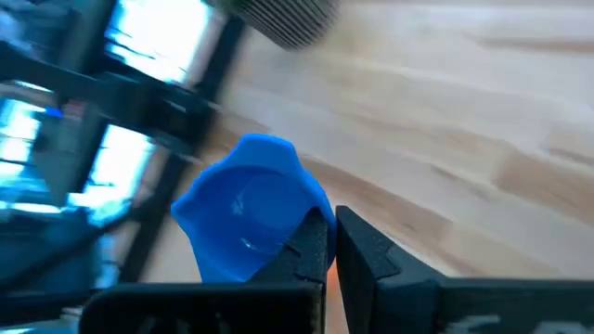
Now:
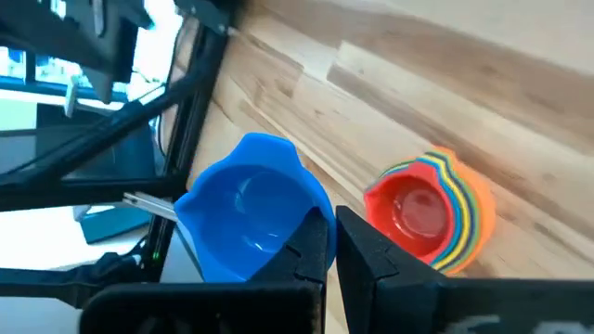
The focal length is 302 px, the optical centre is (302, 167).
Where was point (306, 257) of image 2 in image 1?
on the gripper
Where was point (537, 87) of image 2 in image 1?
[403, 215]
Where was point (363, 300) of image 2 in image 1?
on the gripper
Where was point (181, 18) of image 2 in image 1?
[150, 143]
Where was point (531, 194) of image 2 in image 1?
hidden
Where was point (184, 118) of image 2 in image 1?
[142, 229]
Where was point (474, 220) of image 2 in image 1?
hidden
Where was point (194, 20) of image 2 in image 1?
[161, 146]
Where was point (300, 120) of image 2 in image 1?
hidden
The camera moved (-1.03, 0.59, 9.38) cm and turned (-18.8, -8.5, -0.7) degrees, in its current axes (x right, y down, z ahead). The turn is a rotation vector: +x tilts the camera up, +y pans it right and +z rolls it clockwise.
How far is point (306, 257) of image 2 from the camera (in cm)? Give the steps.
Match in image 1: it moves with the camera, so can't triangulate
Depth by eye: about 6.8 cm
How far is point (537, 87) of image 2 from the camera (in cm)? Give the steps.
Match in image 1: (403, 215)
Lens distortion: small
With the camera's turn undone = (403, 215) rotated by (18.8, 8.5, 0.7) degrees = (456, 116)
Parallax in x = 456 - 537 = -81 px
Pixels from centre = 456 - 302 = 154 px
Depth = (focal length * move right - pixels from centre * move ahead) / parallax = (302 * (-1.03) - 154 * 9.38) / (-81) = (-311.06 - 1444.52) / (-81) = -1755.58 / (-81) = 21.7 cm
